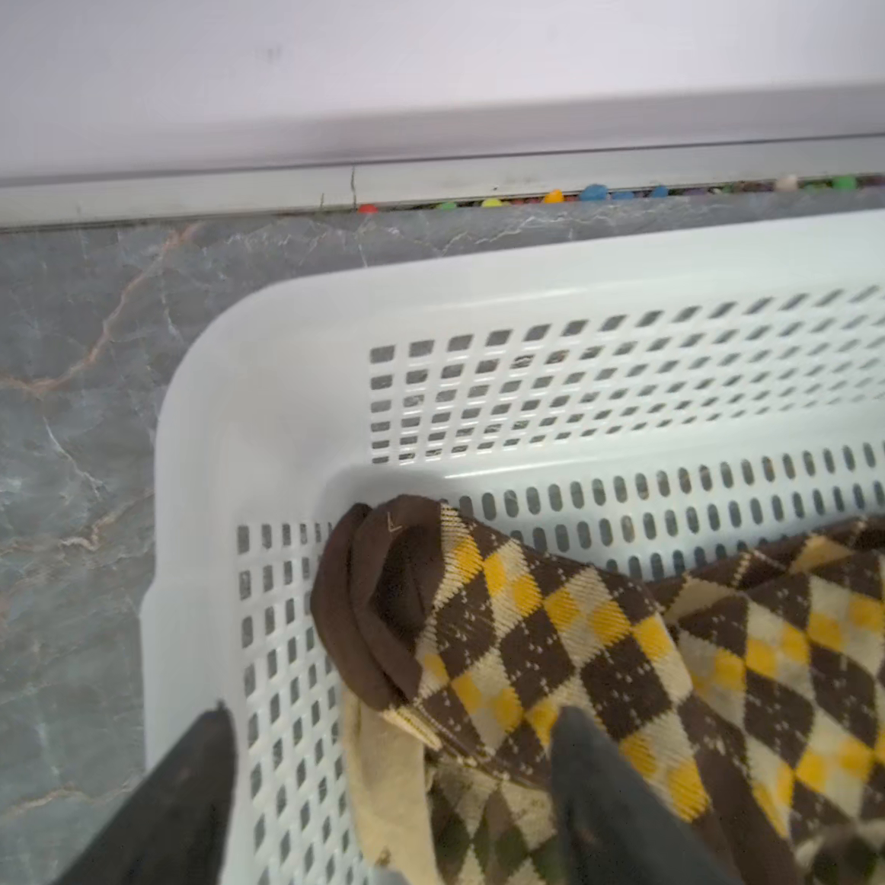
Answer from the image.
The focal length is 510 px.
[request] Required end-effector translation to the white perforated plastic basket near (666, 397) in cm?
[reply] right 10.5; up 1.9; forward 11.4
